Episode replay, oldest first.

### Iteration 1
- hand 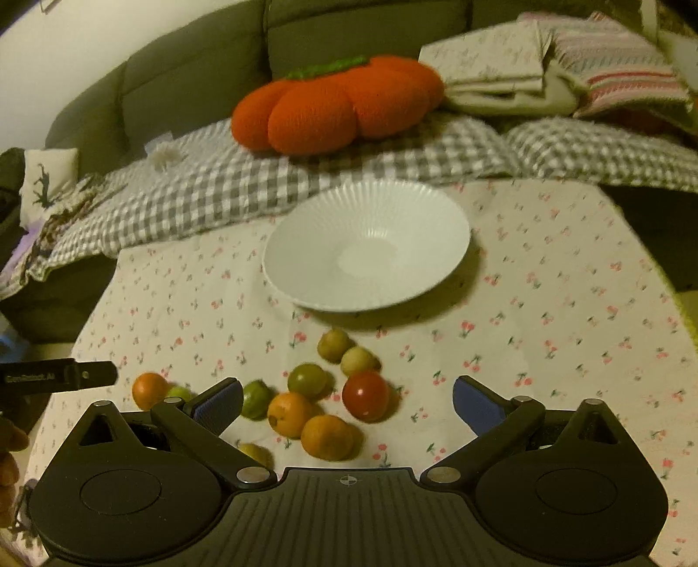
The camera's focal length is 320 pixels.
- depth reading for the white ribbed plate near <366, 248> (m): 0.364
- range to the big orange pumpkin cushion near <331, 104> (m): 0.377
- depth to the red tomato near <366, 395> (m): 0.220

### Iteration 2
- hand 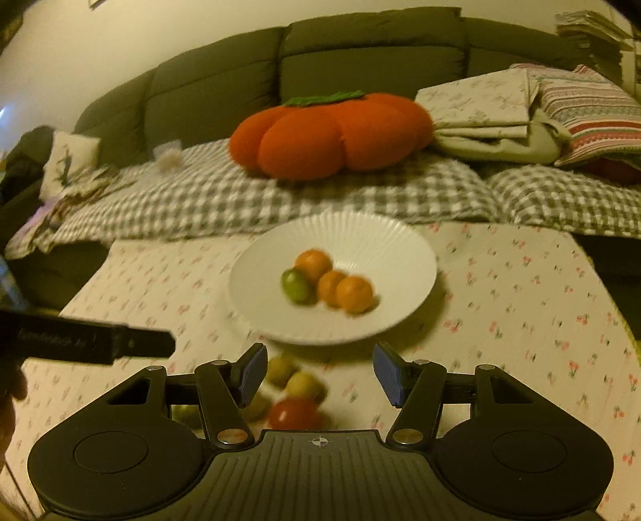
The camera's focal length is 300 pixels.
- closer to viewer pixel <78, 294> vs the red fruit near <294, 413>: red fruit near <294, 413>
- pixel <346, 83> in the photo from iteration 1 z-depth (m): 0.386
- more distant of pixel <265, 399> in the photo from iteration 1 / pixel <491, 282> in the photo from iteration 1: pixel <491, 282> in the photo from iteration 1
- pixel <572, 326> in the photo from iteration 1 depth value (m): 0.242
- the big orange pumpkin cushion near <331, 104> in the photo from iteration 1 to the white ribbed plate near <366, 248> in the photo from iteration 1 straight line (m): 0.209
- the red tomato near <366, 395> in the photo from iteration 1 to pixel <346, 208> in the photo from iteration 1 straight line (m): 0.247
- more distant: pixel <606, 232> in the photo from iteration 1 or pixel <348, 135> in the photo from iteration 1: pixel <348, 135> in the photo from iteration 1
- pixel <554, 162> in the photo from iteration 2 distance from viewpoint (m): 0.412
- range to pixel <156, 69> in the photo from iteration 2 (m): 0.911
